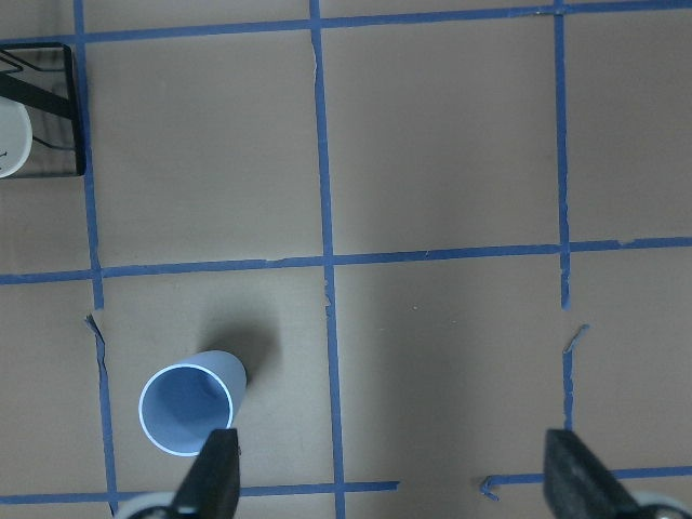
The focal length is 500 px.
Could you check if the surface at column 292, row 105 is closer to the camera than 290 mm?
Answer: no
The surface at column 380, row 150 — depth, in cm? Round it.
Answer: Somewhere near 51 cm.
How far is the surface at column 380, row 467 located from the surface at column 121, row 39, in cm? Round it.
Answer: 51 cm or so.
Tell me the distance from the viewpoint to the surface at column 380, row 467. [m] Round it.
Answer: The depth is 0.53 m.
